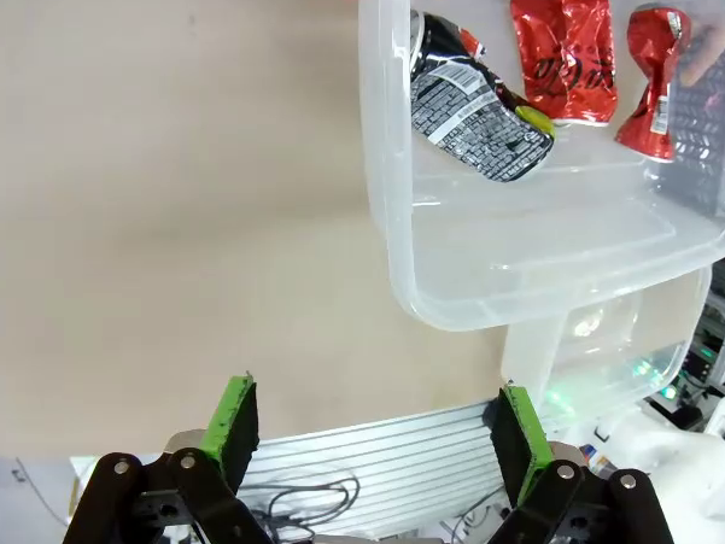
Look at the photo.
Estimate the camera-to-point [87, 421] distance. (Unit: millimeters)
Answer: 387mm
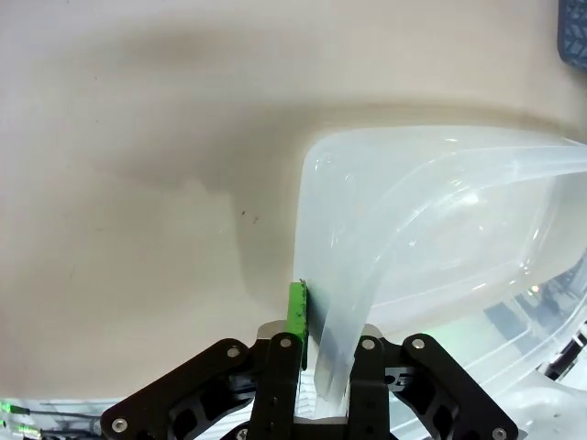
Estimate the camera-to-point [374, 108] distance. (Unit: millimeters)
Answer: 170mm
